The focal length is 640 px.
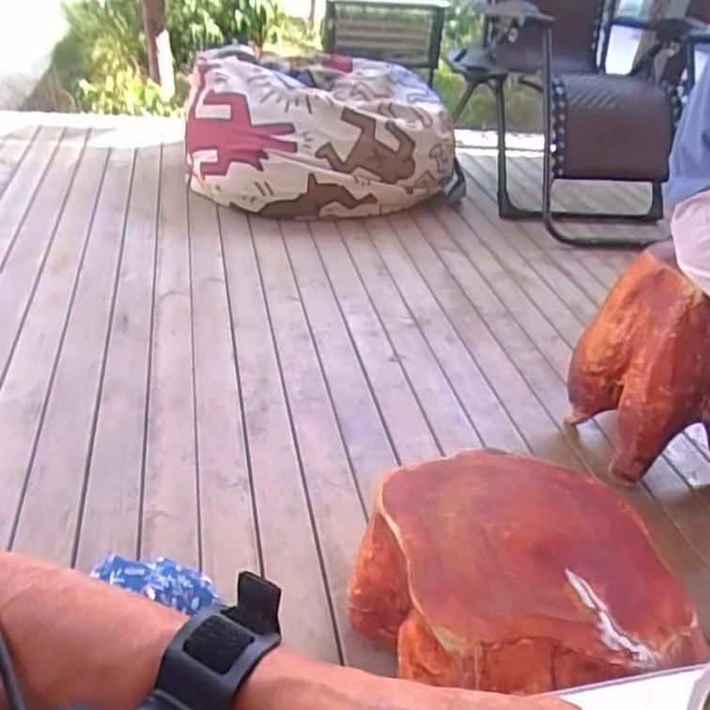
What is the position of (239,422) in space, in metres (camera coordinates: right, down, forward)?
(-0.207, 0.121, 1.150)

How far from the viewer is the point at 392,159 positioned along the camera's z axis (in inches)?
70.36

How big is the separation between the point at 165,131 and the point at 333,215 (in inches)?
30.15

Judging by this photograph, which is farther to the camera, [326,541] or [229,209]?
[229,209]

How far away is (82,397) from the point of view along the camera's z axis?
3.758 ft

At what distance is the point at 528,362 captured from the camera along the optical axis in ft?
4.499

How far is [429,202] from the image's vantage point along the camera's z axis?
2.010m

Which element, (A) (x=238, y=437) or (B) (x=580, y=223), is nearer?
(A) (x=238, y=437)

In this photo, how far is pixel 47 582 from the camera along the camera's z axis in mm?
286

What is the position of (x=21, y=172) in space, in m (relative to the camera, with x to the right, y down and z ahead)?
(-0.967, -0.529, 1.848)

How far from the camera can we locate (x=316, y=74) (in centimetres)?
182.5

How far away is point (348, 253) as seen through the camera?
173.0cm

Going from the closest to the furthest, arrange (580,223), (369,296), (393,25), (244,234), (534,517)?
(534,517), (369,296), (244,234), (580,223), (393,25)

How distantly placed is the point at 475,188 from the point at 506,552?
5.737 ft

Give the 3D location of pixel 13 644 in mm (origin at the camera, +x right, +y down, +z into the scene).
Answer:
(-143, 122, 268)

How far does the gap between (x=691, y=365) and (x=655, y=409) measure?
0.285ft

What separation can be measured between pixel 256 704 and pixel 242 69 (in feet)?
5.863

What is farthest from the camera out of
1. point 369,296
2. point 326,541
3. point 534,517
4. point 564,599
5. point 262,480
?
point 369,296

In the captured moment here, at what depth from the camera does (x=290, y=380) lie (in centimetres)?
126.2

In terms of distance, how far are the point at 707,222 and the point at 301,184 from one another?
1083 millimetres

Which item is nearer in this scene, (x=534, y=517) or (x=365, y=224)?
(x=534, y=517)

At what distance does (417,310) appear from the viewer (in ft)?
5.064

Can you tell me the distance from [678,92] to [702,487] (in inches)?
47.03
